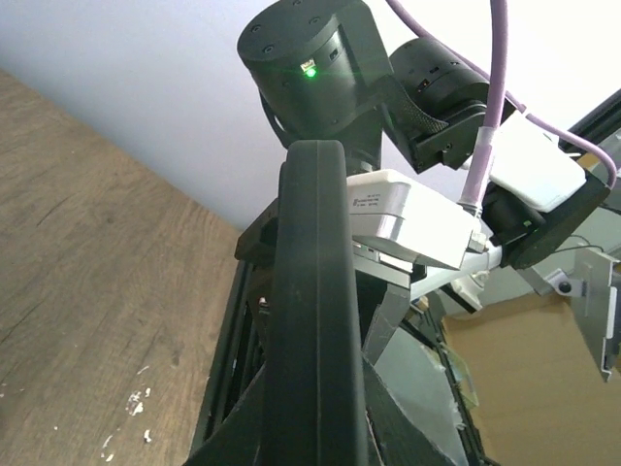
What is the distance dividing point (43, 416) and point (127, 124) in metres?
0.494

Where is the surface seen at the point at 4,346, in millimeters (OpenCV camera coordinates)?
(-271, 96, 328)

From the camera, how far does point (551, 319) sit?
10.323ft

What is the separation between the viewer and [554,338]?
3.034 m

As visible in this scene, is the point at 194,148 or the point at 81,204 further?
the point at 194,148

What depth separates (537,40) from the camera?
594 mm

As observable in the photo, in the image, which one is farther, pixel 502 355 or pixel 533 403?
pixel 502 355

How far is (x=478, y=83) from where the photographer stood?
231 mm

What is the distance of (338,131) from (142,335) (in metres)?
0.338

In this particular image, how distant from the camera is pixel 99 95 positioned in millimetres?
629

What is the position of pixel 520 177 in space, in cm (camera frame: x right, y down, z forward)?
(18.5, -5.3, 33.9)

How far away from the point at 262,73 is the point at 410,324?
845mm

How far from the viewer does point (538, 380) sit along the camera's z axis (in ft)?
9.467

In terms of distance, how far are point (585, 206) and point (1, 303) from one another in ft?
1.860

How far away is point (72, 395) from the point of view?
33.9cm

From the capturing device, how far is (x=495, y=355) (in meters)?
3.224

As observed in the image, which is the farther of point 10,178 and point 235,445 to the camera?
point 10,178

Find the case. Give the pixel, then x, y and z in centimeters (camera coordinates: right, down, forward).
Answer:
(315, 291), at (0.0, 0.9, 6.5)
